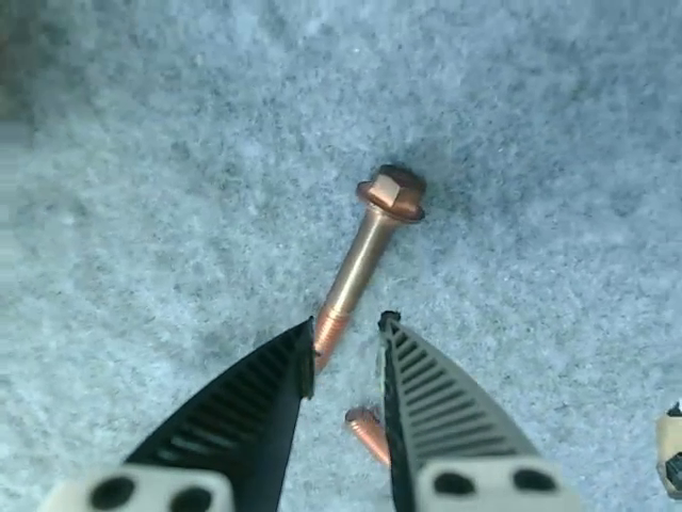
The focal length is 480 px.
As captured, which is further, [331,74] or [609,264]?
[609,264]

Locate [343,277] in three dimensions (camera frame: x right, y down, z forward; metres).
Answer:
(0.001, 0.007, 0.144)

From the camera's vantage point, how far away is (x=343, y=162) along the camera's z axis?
0.441ft

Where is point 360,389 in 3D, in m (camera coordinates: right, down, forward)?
(0.007, 0.049, 0.176)

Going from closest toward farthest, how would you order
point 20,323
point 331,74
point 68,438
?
point 331,74 < point 20,323 < point 68,438

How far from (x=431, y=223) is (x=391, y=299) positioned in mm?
29

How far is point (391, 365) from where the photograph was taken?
0.108m

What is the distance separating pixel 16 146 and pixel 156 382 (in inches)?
3.32

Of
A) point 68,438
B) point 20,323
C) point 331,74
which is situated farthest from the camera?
point 68,438

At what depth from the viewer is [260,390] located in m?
0.102

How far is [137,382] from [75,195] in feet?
0.221

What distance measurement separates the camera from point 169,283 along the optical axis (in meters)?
0.146

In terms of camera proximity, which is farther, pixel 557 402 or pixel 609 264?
pixel 557 402

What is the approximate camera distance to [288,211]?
140mm

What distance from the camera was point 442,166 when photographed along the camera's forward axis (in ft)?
0.452

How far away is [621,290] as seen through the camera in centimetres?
16.6

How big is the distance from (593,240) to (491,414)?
93 mm

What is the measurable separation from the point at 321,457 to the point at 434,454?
0.122m

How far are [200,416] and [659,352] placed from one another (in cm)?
17.2

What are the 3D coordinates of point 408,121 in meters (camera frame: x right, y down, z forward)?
(0.018, -0.036, 0.130)

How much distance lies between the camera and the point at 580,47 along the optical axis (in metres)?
0.126

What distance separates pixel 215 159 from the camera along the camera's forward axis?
5.12 inches
